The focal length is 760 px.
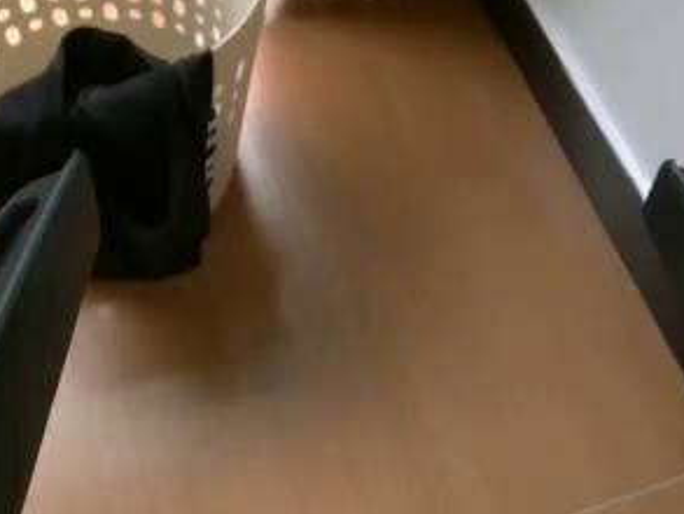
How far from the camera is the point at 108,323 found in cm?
80.7

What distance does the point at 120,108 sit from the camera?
1.783ft

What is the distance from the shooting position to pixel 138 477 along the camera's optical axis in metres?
0.738

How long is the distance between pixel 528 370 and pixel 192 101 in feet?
1.542

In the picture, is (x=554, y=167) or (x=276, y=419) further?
(x=554, y=167)

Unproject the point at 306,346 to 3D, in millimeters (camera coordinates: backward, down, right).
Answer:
(-815, 95, -37)

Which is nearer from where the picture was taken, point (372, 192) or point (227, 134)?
point (227, 134)

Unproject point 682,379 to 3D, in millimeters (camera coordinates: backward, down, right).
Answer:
(-830, 131, 366)

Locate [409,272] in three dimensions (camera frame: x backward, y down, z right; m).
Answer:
(-0.869, 0.016, 0.077)

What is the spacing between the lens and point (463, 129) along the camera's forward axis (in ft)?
3.224

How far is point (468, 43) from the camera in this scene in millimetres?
1063

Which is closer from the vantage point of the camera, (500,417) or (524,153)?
(500,417)

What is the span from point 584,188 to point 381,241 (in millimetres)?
273

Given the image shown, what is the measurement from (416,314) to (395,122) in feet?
0.890

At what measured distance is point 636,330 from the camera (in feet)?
2.810

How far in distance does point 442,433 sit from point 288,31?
586 mm

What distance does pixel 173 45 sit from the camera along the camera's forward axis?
92.2 centimetres

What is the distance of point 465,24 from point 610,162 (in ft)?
1.036

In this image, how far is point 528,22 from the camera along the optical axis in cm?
100.0

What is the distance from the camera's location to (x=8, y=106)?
53.8 centimetres

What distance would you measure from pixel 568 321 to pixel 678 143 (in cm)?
22.3
